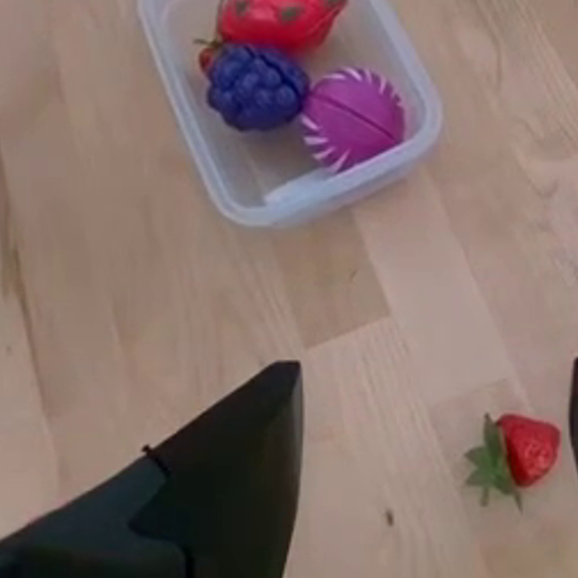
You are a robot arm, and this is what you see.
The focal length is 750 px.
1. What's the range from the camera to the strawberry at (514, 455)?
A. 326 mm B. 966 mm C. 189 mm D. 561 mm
A
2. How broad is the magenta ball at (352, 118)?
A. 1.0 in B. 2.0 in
B
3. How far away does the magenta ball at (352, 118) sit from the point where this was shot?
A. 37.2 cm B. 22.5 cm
A
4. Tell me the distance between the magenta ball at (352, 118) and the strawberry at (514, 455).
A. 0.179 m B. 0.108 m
A
